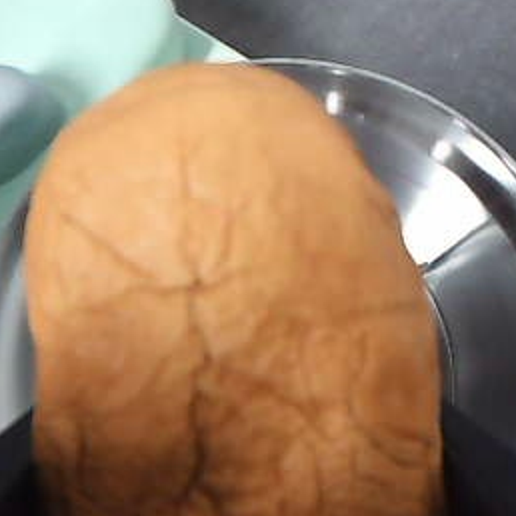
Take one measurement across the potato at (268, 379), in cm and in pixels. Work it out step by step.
Actual size ≈ 4.7 cm
Edges: (34, 388), (440, 373)
Apparent size = √((440 − 34)² + (388 − 373)²) = 406 px
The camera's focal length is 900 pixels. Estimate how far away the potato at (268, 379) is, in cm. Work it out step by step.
Distance = focal length × actual size ÷ apparent size = 900 × 4.7 ÷ 406 = 10.4 cm
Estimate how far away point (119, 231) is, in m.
0.099
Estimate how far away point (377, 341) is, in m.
0.099
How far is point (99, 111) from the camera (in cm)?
11.0
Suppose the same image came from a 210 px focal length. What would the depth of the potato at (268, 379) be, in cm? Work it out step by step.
Distance = focal length × actual size ÷ apparent size = 210 × 4.7 ÷ 406 = 2.4 cm
